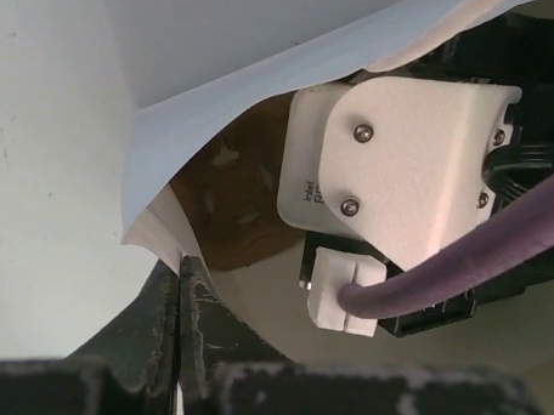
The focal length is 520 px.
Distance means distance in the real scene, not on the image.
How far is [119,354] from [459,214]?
0.12 metres

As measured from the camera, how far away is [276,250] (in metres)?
0.38

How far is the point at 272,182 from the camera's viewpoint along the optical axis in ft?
1.31

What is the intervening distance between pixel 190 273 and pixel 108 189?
27.6cm

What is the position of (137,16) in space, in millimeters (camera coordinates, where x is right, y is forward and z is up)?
(-100, 362, 137)

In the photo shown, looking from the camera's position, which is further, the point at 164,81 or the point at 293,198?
the point at 164,81

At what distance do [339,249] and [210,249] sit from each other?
232 mm

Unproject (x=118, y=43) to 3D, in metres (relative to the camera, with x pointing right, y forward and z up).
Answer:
(-0.114, 0.362, 0.119)

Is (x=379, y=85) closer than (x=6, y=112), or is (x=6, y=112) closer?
(x=379, y=85)

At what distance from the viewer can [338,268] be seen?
0.16m

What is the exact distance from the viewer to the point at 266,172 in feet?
1.30

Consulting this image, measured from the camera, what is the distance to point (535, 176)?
0.18 metres

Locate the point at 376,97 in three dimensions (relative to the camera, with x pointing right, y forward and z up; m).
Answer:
(0.026, 0.149, 0.030)

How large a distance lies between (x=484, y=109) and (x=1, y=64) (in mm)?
326

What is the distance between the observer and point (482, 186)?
0.570 feet

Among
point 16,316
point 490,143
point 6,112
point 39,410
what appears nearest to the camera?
point 39,410

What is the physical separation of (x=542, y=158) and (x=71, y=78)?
0.30 meters

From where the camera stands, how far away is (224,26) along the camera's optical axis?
0.38 meters

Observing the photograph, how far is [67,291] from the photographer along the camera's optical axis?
382 millimetres

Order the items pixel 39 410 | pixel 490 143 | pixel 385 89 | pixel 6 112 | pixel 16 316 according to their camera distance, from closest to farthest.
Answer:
pixel 39 410, pixel 385 89, pixel 490 143, pixel 6 112, pixel 16 316

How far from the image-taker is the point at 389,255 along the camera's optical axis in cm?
15.7

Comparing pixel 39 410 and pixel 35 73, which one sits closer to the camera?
pixel 39 410

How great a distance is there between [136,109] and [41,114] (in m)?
0.07
